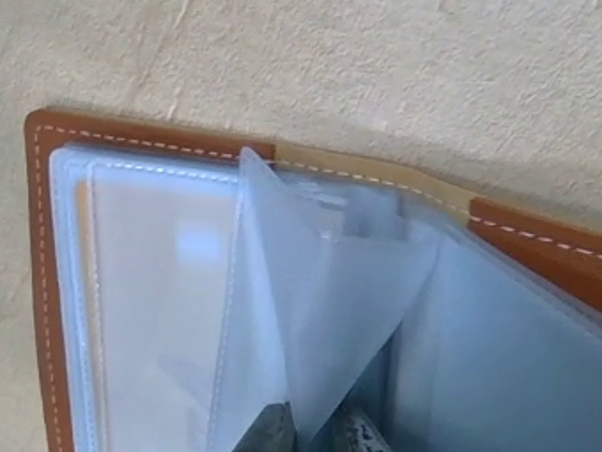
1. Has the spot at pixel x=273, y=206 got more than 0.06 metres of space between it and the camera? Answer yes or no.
Yes
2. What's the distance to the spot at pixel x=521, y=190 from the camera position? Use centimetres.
13 centimetres
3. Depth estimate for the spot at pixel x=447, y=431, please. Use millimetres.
124 millimetres
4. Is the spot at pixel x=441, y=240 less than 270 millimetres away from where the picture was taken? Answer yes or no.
Yes
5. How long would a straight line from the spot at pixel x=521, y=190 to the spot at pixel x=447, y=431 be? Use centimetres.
4 centimetres
